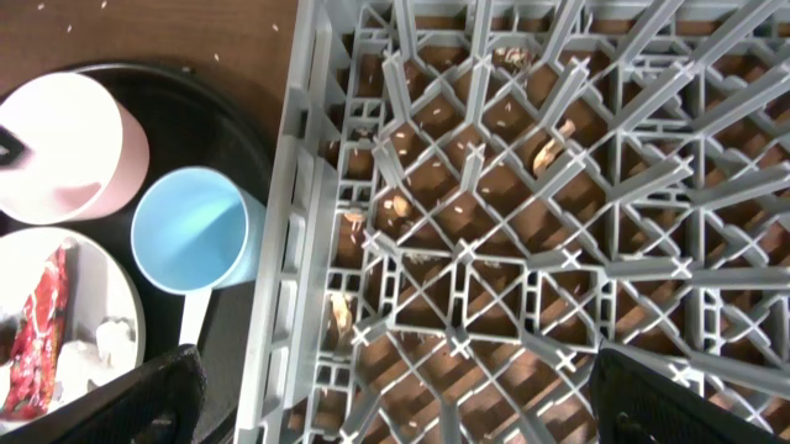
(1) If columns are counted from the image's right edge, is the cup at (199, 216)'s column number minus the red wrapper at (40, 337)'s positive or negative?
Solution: Negative
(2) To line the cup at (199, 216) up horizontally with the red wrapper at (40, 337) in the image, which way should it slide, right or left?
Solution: Left
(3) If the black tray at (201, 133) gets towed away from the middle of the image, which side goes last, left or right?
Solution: Right
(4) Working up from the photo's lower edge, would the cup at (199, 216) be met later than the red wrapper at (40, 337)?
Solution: Yes
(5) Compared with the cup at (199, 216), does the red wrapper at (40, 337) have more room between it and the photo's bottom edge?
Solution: No
